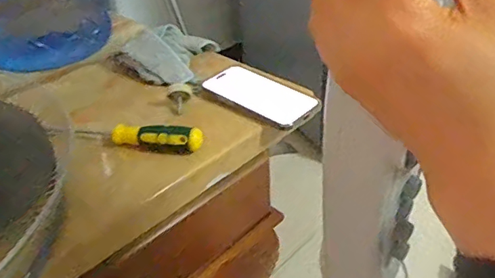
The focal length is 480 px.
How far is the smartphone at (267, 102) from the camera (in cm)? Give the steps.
Edges: (211, 77), (310, 118)
True size parallel to the image plane ≈ 13.4 cm
Size in the image = √((310 − 211)² + (118 − 77)²) = 107 px
Depth = focal length × true size / size in the image = 480 × 13.4 / 107 = 60.1 cm
